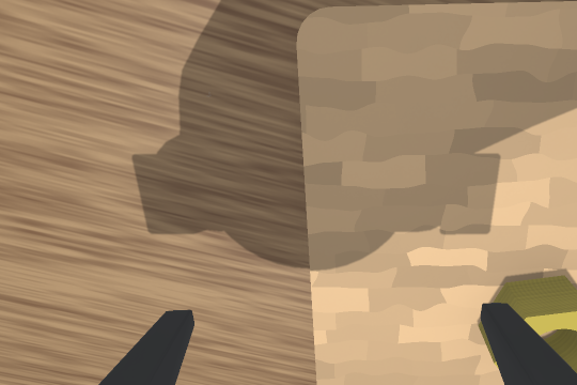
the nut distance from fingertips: 8.1 cm
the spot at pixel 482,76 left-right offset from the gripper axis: right: 4.6 cm
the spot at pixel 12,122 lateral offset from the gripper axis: left: 10.7 cm
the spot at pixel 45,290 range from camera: 16.8 cm
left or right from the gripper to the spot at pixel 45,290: left
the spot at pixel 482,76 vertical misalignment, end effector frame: up: 5.6 cm
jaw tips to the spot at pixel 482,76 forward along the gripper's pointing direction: 4.4 cm
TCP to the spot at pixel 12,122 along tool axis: 4.8 cm
